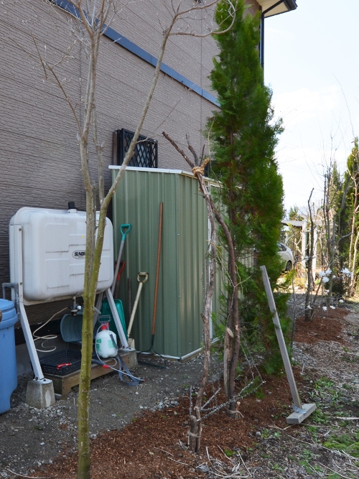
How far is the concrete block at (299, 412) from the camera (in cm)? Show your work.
Opposite edges: (289, 424), (313, 403)
Real size ≈ 29.8 cm
Size in pixels = sqrt((313 - 289)^2 + (424 - 403)^2) = 32 px
Focal length ≈ 430 px
Depth = focal length * real size / size in pixels = 430 * 29.8 / 32 = 400.4 cm
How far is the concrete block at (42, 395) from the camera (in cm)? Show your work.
Opposite edges: (40, 379), (40, 408)
Real size ≈ 27.9 cm
Size in pixels = 408 - 379 = 29 px
Depth = focal length * real size / size in pixels = 430 * 27.9 / 29 = 413.7 cm
